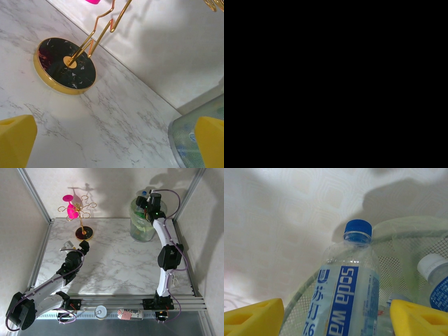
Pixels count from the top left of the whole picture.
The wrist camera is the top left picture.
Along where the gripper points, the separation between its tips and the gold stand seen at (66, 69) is 9.6in.
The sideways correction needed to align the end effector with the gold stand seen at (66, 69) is 4.4in to the left.
